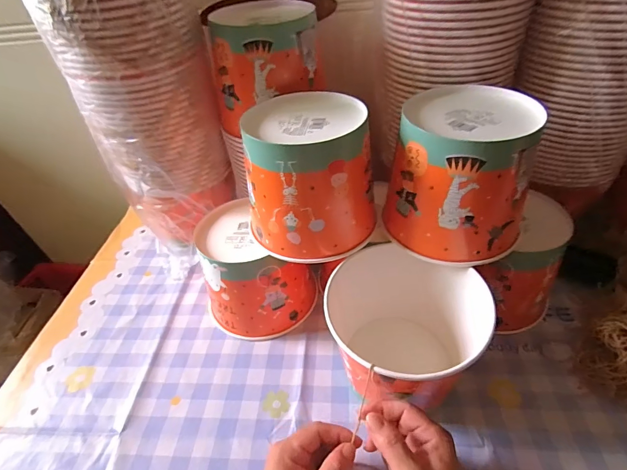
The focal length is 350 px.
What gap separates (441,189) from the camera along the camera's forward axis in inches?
13.14

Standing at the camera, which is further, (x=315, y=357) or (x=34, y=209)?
(x=34, y=209)

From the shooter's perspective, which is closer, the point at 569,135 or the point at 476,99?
the point at 476,99

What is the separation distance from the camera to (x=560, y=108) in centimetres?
40.6

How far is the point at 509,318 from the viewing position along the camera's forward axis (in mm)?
435

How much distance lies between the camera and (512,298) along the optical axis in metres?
0.420

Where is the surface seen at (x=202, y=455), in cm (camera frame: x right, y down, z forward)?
(-12.1, 24.2, 38.4)

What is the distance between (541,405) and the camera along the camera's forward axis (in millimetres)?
390

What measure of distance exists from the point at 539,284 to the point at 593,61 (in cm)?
24.6

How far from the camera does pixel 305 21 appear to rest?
432mm

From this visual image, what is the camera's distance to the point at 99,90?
1.343ft

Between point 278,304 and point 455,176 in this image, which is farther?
point 278,304

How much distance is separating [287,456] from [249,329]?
20.0 cm

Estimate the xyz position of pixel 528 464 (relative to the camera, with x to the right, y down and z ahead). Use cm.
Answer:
(21.9, 23.4, 34.9)

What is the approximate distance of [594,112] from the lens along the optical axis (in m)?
0.392

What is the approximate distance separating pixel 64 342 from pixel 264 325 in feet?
0.986

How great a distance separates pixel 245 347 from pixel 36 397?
267 mm

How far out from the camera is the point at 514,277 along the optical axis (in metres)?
0.405

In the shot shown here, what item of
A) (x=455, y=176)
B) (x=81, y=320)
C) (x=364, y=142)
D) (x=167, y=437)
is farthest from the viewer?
(x=81, y=320)

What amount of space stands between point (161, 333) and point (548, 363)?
1.692ft

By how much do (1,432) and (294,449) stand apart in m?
0.383

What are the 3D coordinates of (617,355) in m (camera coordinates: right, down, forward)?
(0.345, 0.136, 0.389)

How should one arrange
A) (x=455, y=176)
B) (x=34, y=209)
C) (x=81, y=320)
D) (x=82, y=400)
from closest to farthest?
(x=455, y=176) < (x=82, y=400) < (x=81, y=320) < (x=34, y=209)
